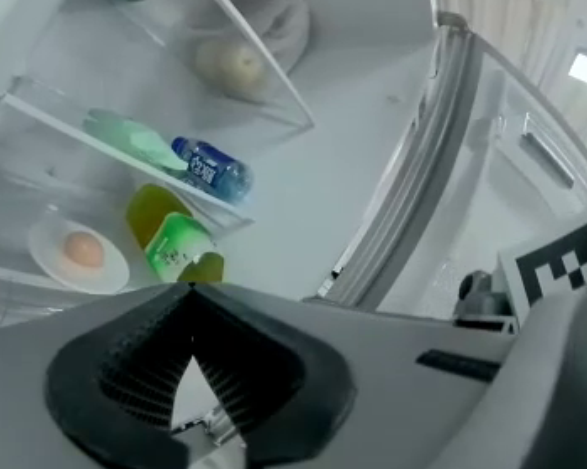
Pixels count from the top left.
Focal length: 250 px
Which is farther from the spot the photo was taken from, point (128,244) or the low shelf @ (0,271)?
point (128,244)
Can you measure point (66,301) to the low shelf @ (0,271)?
3.3 in
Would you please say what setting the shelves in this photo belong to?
Inside an open refrigerator
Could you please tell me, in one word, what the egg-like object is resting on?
Plate
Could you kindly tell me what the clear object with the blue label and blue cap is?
It is a plastic bottle.
